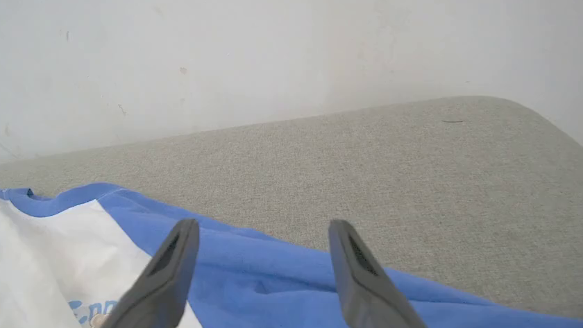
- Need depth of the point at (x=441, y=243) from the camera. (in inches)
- Looks like 10 inches.
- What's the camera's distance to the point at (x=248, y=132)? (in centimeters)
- About 44 centimeters.
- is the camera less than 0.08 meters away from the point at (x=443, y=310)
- no
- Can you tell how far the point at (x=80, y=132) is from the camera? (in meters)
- Depth: 0.59 meters.
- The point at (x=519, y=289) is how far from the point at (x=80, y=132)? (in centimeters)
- Roughly 66 centimeters.
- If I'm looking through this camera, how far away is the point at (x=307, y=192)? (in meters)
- The depth is 0.31 meters.
